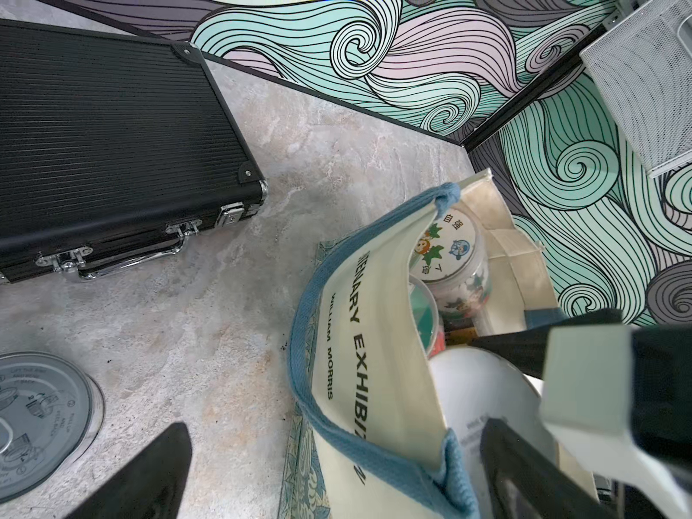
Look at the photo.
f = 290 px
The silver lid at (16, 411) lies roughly 199mm from the fingertips.
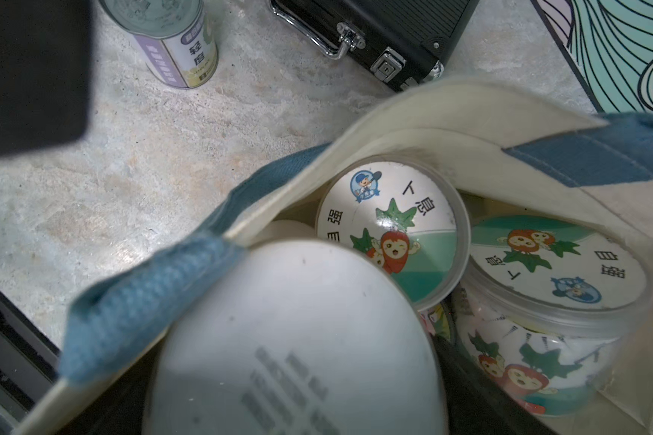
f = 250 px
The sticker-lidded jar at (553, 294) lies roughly 126mm from the fingertips.
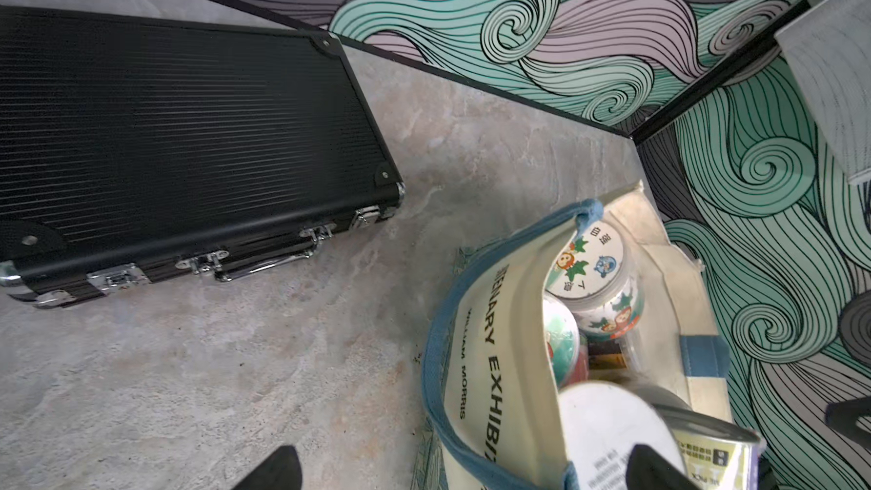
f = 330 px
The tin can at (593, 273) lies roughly 218mm from the fingertips.
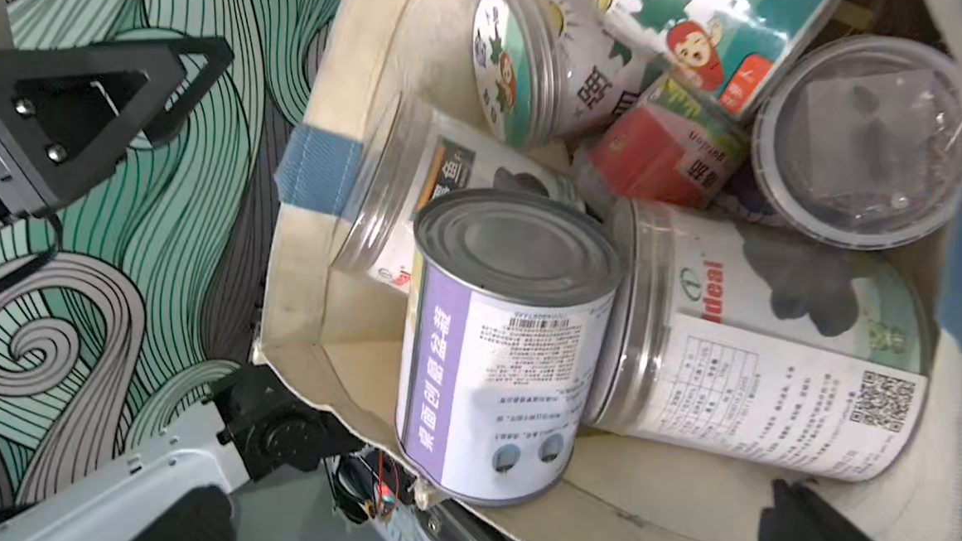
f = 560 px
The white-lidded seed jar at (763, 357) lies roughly 129mm from the fingertips.
